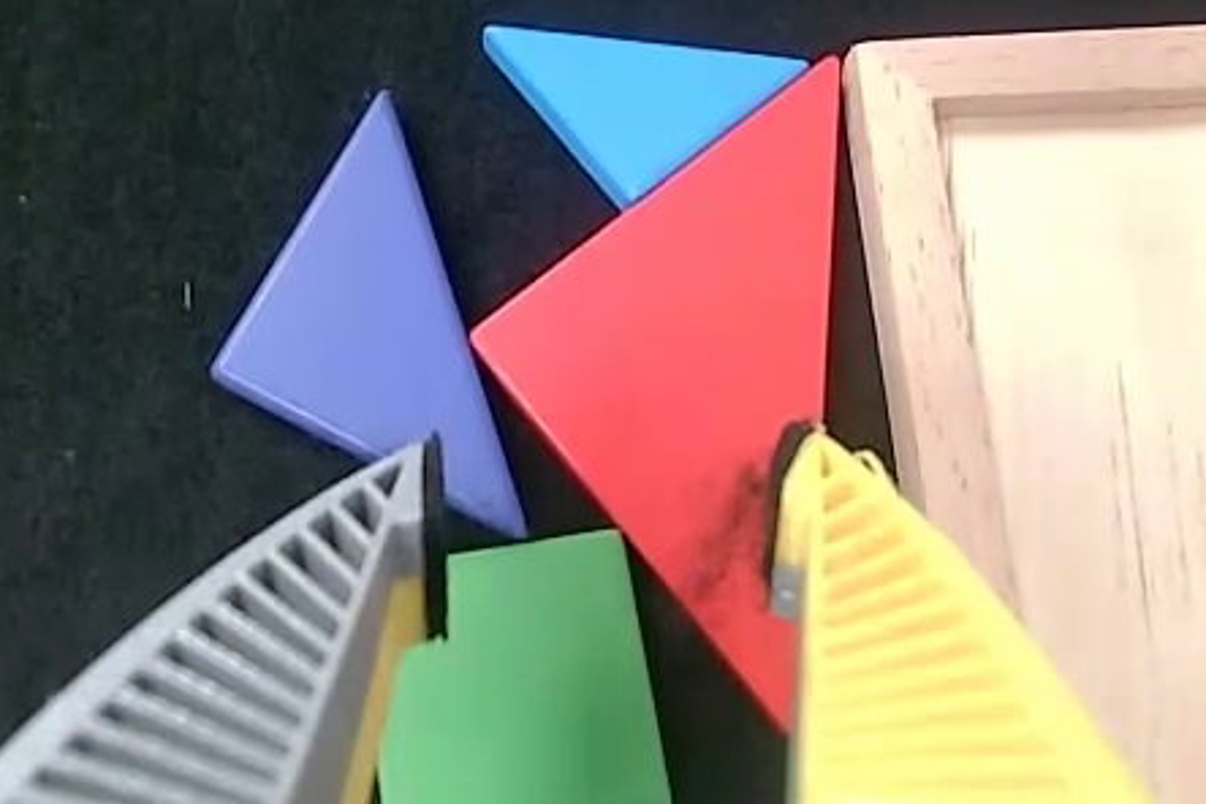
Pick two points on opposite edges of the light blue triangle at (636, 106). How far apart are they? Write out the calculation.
Physical size ≈ 2.5 cm
Edges: (626, 205), (644, 41)
Size in the image = sqrt((644 - 626)^2 + (205 - 41)^2) = 165 px
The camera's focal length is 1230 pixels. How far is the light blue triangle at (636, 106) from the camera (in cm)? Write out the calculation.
Distance = focal length * physical size / size in the image = 1230 * 2.5 / 165 = 18.6 cm
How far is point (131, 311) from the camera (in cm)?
17.6
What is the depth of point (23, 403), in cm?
17.3
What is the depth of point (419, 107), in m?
0.184
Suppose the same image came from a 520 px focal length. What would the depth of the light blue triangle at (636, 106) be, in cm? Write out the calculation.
Distance = focal length * physical size / size in the image = 520 * 2.5 / 165 = 7.9 cm
